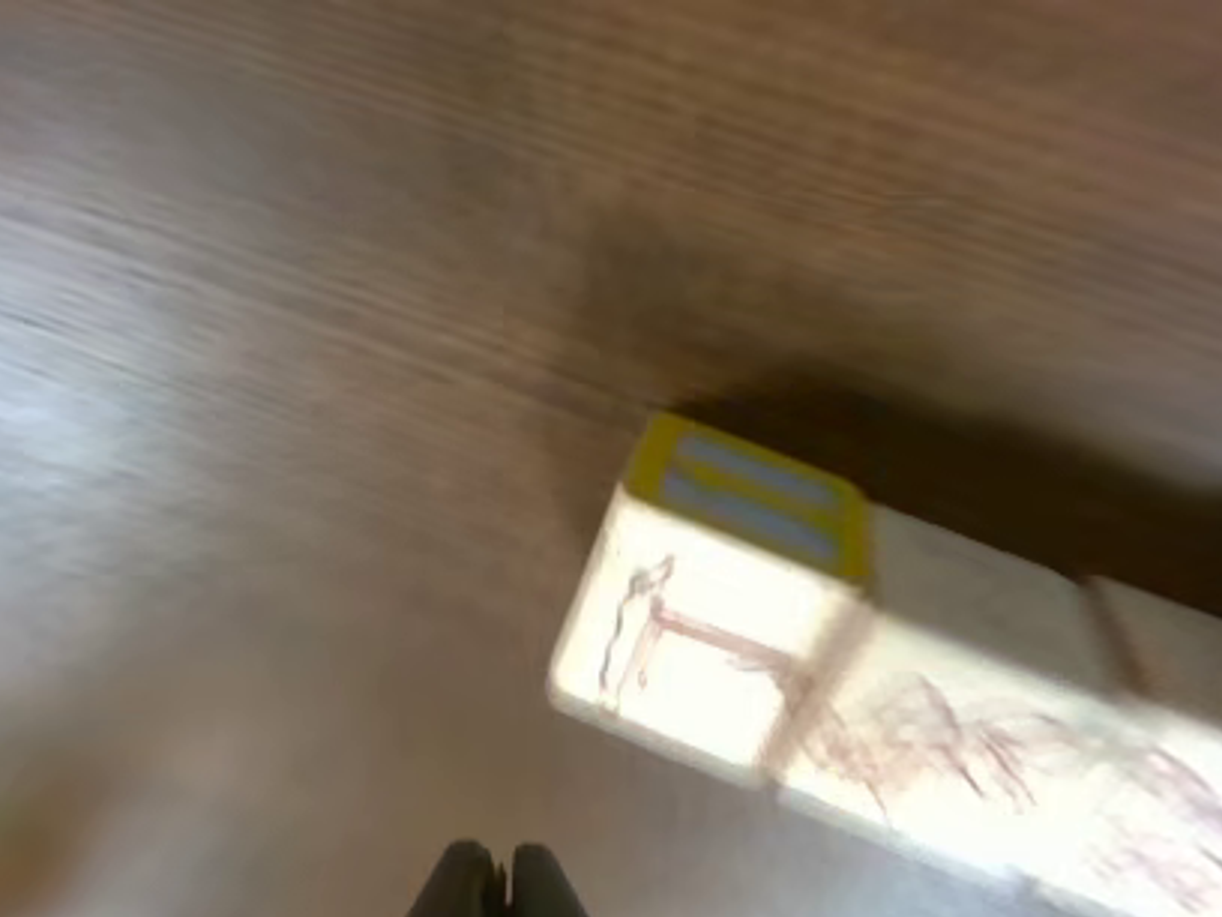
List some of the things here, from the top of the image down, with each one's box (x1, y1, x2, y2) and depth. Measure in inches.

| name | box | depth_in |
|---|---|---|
| white wooden block | [548, 417, 866, 782] | 4.2 |
| white wooden block | [782, 509, 1117, 875] | 4.2 |

